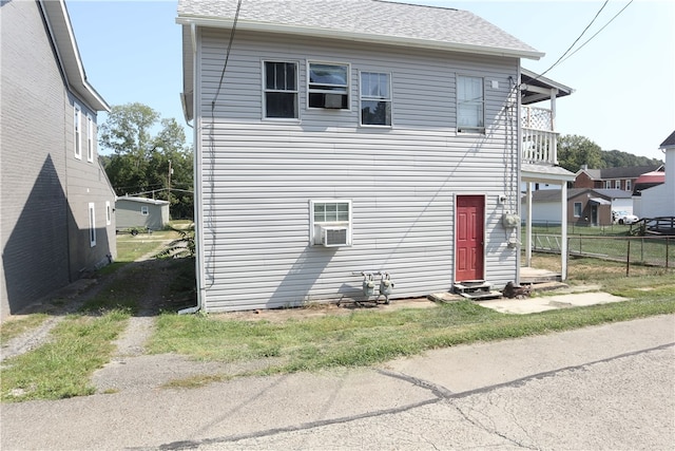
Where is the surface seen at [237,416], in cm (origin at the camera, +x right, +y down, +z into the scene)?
(-92, 176, 414)

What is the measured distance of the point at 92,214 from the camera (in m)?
16.2

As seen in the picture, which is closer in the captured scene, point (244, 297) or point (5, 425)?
point (5, 425)

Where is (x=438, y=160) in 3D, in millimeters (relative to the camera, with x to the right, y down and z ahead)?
(2332, -1514, 10398)

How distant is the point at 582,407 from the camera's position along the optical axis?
438 centimetres

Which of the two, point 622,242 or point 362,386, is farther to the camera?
point 622,242

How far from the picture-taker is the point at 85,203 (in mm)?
15352

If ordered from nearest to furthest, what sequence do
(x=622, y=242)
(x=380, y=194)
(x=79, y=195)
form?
(x=380, y=194), (x=79, y=195), (x=622, y=242)

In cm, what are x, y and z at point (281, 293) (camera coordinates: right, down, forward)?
(-116, 139, 925)

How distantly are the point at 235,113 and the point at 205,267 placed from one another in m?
3.08

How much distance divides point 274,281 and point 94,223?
10657 millimetres

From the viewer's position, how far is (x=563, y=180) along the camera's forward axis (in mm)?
12195

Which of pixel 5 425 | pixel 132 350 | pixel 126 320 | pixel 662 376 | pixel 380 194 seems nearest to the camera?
pixel 5 425

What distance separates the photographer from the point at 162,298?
10.6 meters

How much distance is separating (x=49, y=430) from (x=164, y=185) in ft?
187

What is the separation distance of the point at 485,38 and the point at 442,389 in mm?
9013

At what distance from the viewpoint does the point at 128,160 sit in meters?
60.5

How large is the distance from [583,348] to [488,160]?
18.7ft

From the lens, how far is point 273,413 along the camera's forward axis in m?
4.20

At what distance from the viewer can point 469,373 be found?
17.4 ft

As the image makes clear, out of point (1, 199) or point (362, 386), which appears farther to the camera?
point (1, 199)

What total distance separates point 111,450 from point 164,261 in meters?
15.7

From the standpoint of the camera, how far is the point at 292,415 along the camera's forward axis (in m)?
4.16
